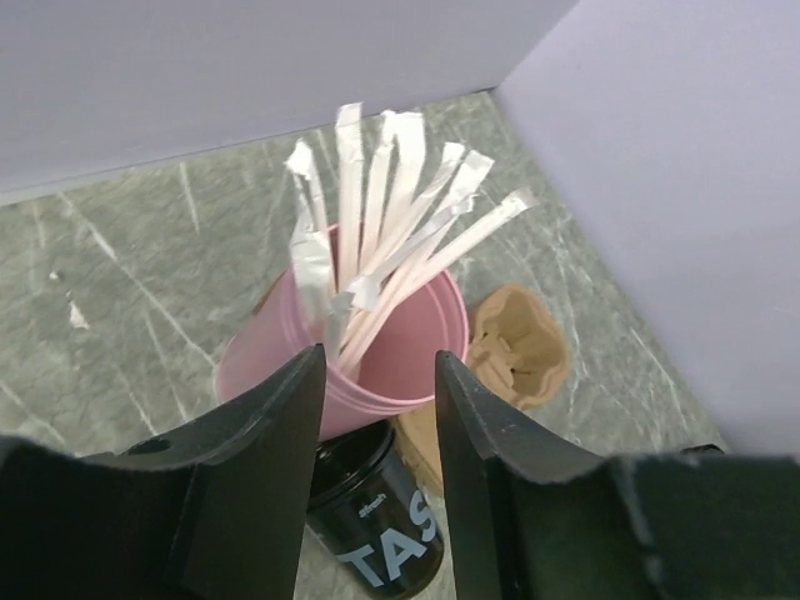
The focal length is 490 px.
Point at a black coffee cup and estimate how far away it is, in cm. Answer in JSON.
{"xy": [370, 515], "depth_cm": 29.3}
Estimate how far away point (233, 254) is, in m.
0.395
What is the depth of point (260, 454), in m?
0.084
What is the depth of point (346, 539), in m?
0.294
